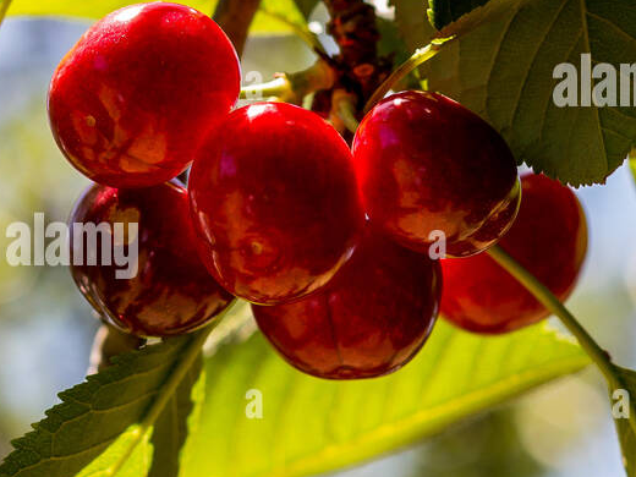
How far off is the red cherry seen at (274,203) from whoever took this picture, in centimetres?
16.3 cm.
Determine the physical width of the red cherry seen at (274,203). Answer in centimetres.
Roughly 2.0 cm.
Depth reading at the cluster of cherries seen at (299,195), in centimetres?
The camera is 16.4 cm from the cluster of cherries seen at (299,195).
